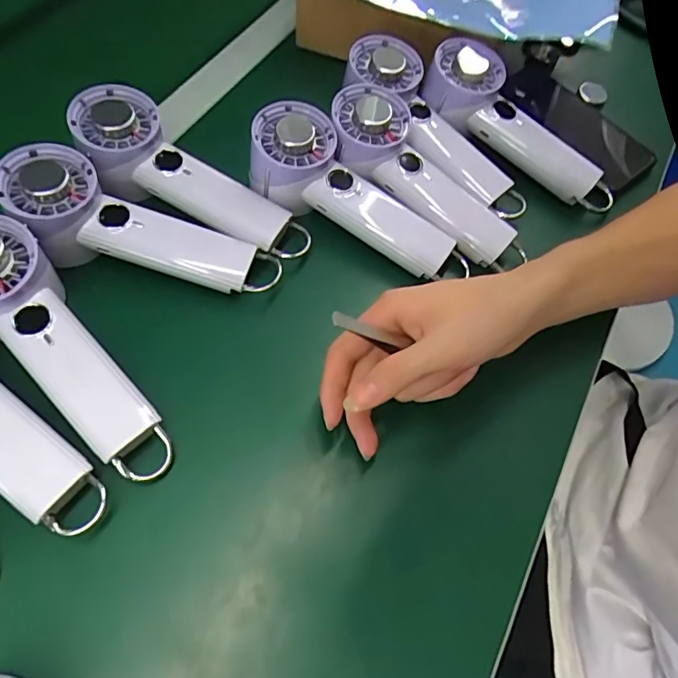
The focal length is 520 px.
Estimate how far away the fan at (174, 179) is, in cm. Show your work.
Edges: (80, 91), (287, 259)
Physical span ≈ 20.5 cm
Span in the image = √((287 - 80)² + (259 - 91)²) = 267 px
Depth = focal length · physical span / span in the image = 520 · 20.5 / 267 = 39.9 cm
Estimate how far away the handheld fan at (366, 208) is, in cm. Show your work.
Edges: (263, 109), (438, 280)
Physical span ≈ 19.0 cm
Span in the image = √((438 - 263)² + (280 - 109)²) = 245 px
Depth = focal length · physical span / span in the image = 520 · 19.0 / 245 = 40.3 cm
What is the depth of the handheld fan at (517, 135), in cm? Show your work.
Edges: (432, 57), (612, 203)
Physical span ≈ 19.9 cm
Span in the image = √((612 - 432)² + (203 - 57)²) = 232 px
Depth = focal length · physical span / span in the image = 520 · 19.9 / 232 = 44.6 cm
